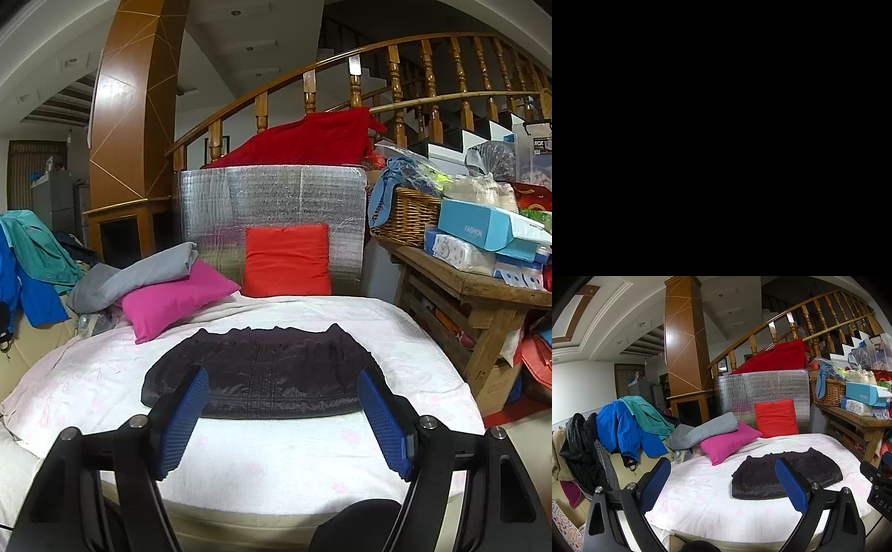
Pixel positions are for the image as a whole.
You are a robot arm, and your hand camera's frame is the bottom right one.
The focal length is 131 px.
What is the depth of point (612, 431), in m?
0.549
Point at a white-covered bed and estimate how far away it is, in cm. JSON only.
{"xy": [700, 494], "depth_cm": 52.6}
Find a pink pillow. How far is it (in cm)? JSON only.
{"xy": [728, 441], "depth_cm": 81.0}
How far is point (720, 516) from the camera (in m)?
0.398
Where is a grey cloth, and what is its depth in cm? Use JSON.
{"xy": [704, 431], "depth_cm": 88.9}
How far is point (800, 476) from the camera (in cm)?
8.1
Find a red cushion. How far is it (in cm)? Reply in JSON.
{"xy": [775, 418], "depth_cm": 115.3}
